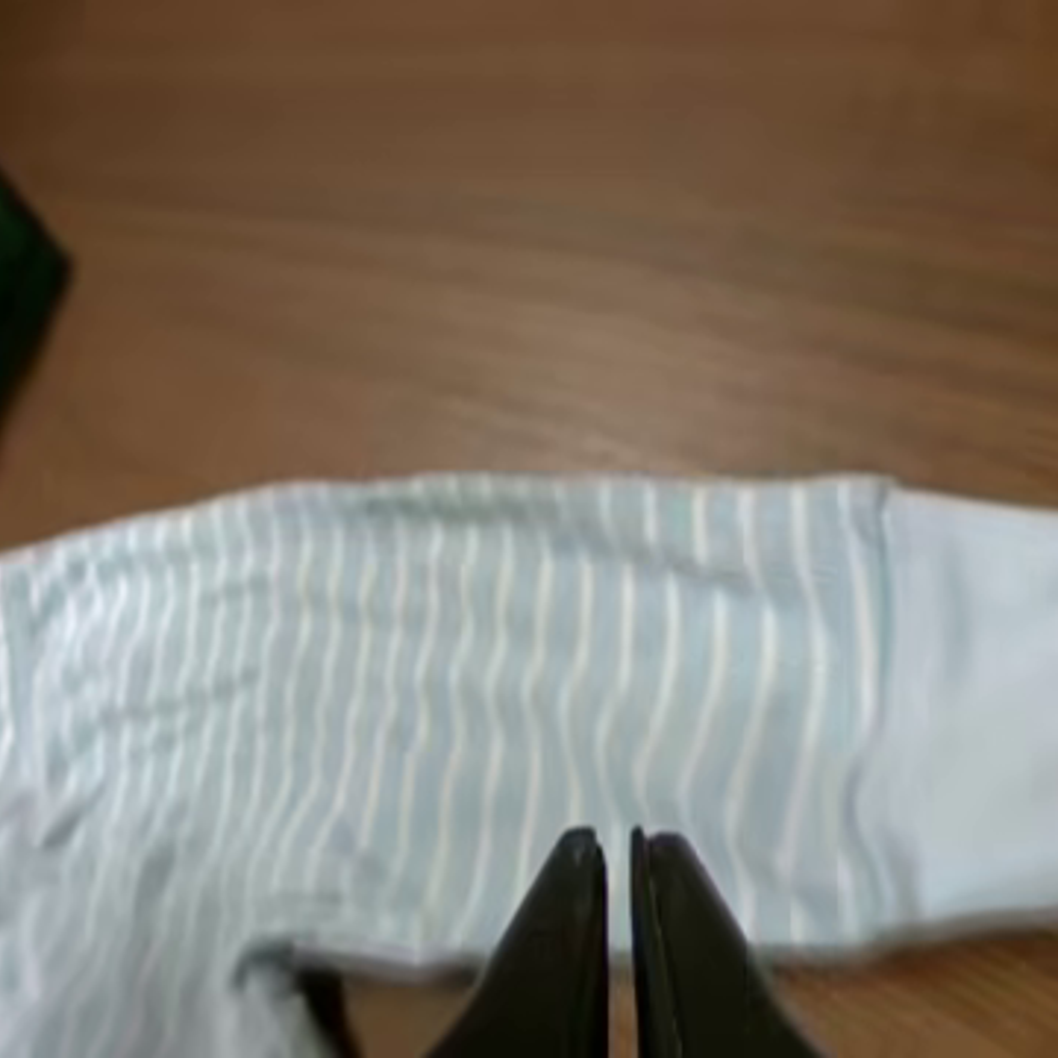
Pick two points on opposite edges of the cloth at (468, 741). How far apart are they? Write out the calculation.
True span ≈ 10.5 cm
Edges: (464, 476), (473, 958)
Apparent span = sqrt((473 - 464)^2 + (958 - 476)^2) = 482 px
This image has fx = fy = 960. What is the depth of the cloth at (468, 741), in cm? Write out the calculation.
Distance = focal length * true span / apparent span = 960 * 10.5 / 482 = 20.9 cm
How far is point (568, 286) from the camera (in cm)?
23.4
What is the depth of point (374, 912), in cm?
19.9
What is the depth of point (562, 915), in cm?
7.3
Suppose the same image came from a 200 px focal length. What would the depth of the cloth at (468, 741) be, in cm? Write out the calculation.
Distance = focal length * true span / apparent span = 200 * 10.5 / 482 = 4.4 cm
